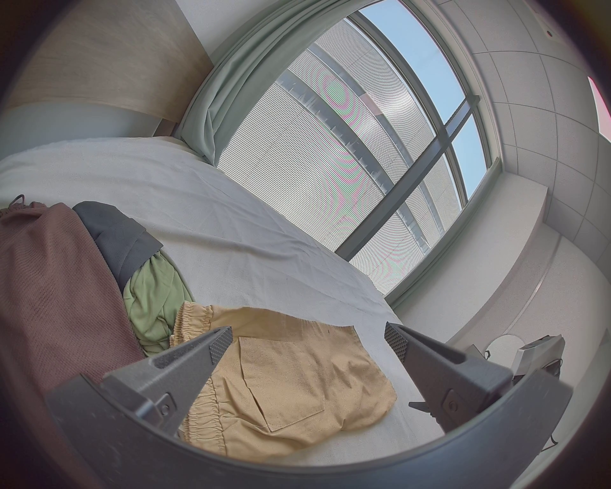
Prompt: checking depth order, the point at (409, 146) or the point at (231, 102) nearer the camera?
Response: Looks like the point at (231, 102).

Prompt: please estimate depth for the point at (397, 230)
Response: It's 58.5 in away.

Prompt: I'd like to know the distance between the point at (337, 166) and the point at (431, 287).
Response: The distance is about 69.0 in.

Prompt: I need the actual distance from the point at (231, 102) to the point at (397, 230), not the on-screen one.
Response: About 65.4 in apart.

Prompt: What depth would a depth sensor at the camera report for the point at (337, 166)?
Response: Maybe 45.0 in.

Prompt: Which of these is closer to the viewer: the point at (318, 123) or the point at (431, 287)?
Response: It's the point at (318, 123).

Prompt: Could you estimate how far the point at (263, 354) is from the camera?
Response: The camera is 7.9 in from the point at (263, 354).

